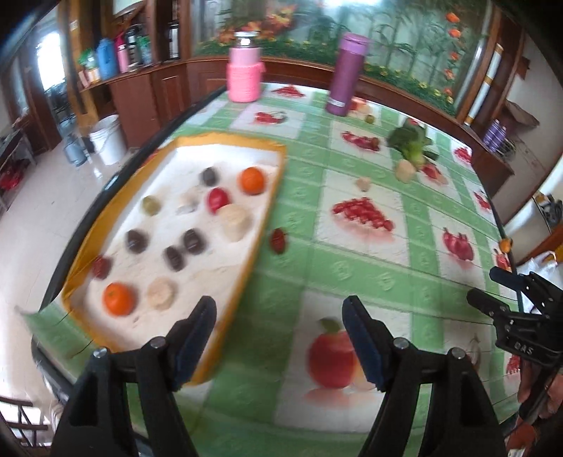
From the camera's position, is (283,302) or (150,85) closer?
(283,302)

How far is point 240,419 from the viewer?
0.14 m

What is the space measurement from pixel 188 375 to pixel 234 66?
1.753 feet

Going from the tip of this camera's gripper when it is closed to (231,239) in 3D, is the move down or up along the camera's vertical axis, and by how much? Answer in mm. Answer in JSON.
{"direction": "up", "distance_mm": 37}

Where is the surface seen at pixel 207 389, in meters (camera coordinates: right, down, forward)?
(-0.063, 0.130, 0.151)

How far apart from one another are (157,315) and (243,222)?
0.422ft

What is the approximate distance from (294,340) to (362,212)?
0.630 ft

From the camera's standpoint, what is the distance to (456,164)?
433mm

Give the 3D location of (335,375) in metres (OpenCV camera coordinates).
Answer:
(0.054, 0.126, 0.170)

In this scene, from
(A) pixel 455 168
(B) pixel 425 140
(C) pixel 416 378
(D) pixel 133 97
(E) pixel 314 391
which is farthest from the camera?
(D) pixel 133 97

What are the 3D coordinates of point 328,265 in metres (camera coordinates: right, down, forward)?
(0.056, 0.026, 0.233)

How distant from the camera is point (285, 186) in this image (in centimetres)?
29.1

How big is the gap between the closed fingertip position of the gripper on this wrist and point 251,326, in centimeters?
7.8

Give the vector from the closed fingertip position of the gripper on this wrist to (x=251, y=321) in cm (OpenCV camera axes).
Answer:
(-2.5, 4.0, 6.1)

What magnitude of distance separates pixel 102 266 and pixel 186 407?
17.3cm

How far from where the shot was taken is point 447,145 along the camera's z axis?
45.7 centimetres

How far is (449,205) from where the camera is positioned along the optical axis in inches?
12.89

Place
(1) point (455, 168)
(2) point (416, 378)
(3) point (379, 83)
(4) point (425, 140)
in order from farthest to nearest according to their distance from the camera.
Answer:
(3) point (379, 83) > (1) point (455, 168) > (4) point (425, 140) > (2) point (416, 378)

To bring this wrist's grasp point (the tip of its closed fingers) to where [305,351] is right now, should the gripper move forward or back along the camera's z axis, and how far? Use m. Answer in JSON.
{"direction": "forward", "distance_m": 0.051}

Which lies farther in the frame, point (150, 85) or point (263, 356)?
point (150, 85)

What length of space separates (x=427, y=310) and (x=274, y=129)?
39.0 centimetres

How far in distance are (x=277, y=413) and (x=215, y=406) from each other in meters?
0.05

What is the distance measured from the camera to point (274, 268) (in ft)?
0.74

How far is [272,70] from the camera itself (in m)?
0.95

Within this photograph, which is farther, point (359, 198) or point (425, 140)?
point (425, 140)

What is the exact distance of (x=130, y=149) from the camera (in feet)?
4.54

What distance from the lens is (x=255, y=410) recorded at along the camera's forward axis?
0.15 metres
